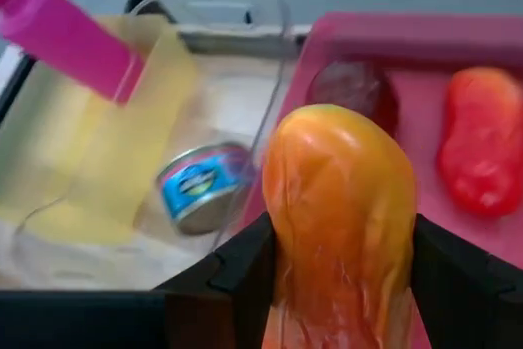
i need the depth for the red fruit at (485,139) Answer: Around 22 cm
Quick one: is the blue-labelled can at (198,184) under 9.5 cm wide? Answer: Yes
Say which is more distant from the camera: the red flush at (338,214) or the pink bottle at (65,39). Answer: The pink bottle
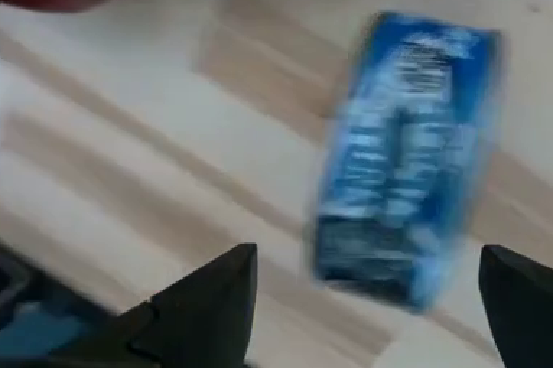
i need the depth for the blue-labelled can at (405,163) Answer: Around 10 cm
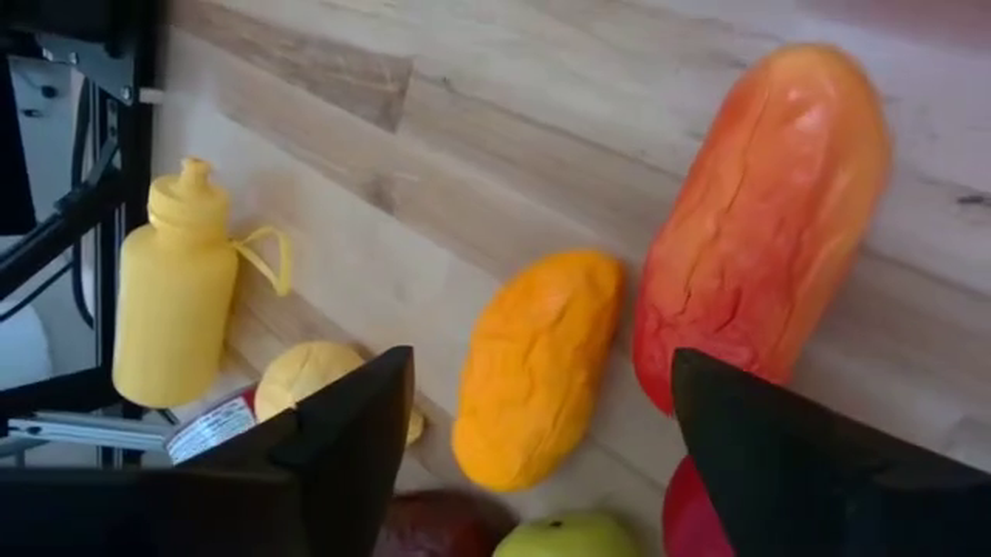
i need the depth for the orange mango at (541,372) Answer: Around 19 cm
